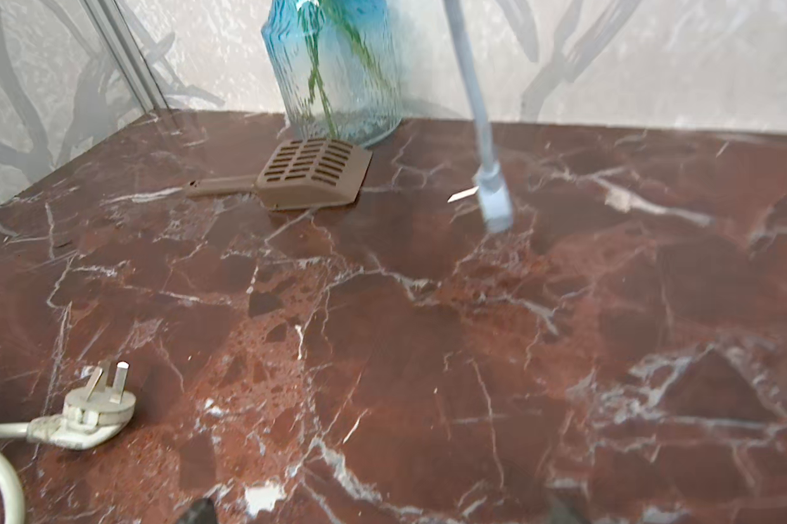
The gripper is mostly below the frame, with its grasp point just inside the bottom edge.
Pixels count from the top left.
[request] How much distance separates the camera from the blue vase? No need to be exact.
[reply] 40 centimetres
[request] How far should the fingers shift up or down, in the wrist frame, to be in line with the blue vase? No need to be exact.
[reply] up: 10 centimetres
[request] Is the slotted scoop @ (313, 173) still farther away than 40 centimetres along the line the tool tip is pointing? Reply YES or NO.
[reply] NO
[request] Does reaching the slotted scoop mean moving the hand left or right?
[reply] left
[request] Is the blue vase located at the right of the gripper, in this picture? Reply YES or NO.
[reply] NO
